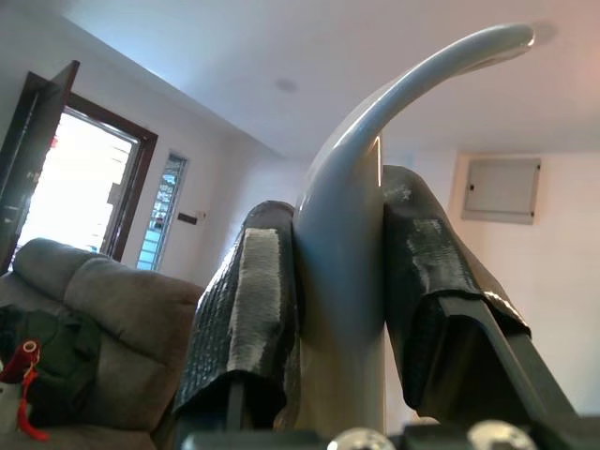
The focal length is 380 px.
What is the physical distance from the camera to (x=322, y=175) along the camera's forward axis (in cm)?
7.3

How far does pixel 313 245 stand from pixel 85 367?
103.3 centimetres

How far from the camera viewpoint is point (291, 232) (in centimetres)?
7.8

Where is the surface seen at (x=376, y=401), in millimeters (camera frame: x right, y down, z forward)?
(18, 43, 88)

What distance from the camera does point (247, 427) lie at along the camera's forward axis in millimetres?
85

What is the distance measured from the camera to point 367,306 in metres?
0.078

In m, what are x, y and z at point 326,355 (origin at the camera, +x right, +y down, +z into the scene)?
(0.006, 0.029, 0.080)

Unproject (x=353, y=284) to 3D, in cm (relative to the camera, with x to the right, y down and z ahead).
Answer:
(1.1, 1.3, 7.6)

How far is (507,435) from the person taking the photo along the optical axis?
0.083 m

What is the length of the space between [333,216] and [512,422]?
2.53 inches

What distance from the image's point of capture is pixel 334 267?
0.075 m

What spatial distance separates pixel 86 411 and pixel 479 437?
1.017 metres

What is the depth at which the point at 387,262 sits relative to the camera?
0.247ft

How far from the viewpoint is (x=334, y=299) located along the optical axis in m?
0.076

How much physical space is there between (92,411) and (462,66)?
1.046m

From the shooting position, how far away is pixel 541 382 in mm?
87
